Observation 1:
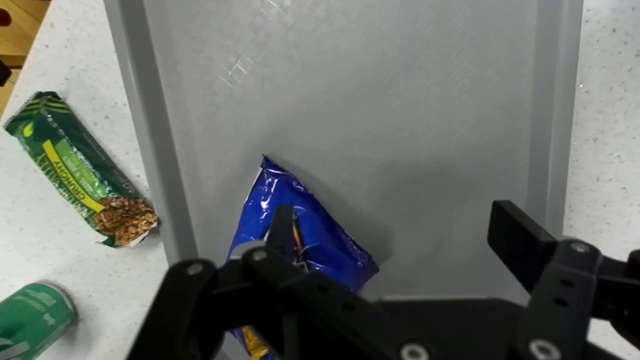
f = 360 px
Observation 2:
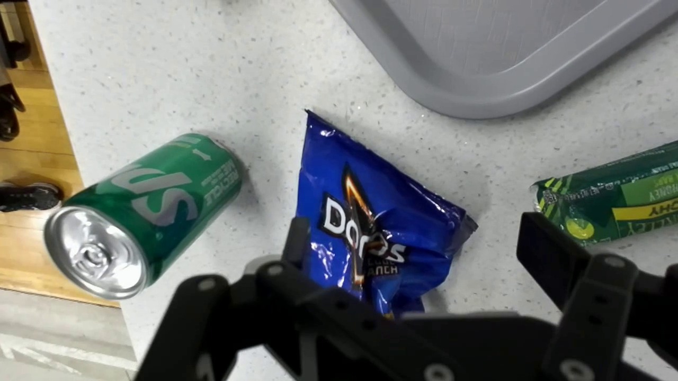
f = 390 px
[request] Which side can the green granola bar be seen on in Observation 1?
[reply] Left.
